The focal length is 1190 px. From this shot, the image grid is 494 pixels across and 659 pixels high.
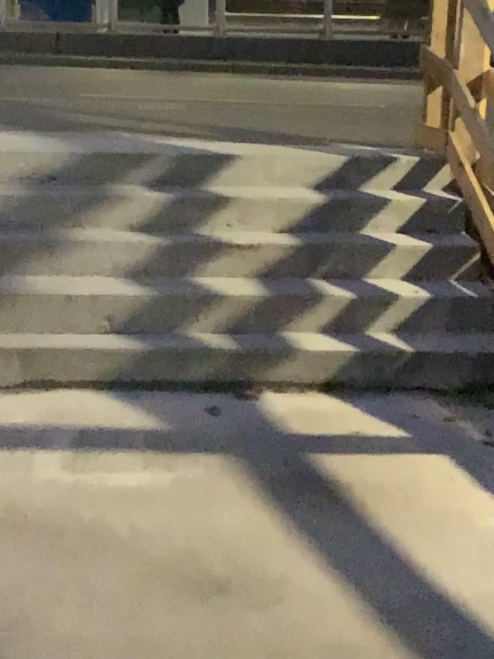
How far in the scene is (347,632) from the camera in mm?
3056

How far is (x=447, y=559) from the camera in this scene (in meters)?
3.49

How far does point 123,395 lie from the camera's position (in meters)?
4.79

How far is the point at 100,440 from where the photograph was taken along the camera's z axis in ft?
14.2

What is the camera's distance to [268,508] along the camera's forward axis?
12.4 feet

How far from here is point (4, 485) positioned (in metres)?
3.88

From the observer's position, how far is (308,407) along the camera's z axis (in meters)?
4.75

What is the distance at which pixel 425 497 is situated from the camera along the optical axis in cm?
393

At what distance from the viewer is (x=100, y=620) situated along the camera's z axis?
10.0 ft
